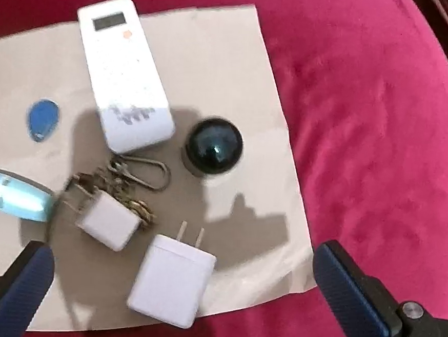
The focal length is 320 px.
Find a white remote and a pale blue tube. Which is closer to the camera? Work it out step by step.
White remote: at (123, 81), depth ≈ 21.5 cm
Pale blue tube: at (0, 191), depth ≈ 18.0 cm
Depths: 18.0 < 21.5
Closer: pale blue tube
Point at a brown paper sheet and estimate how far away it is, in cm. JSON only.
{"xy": [233, 63], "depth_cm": 24.7}
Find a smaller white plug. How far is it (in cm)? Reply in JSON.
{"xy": [110, 221], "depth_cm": 18.1}
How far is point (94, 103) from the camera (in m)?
0.229
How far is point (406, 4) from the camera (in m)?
0.326
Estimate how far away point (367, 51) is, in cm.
27.9
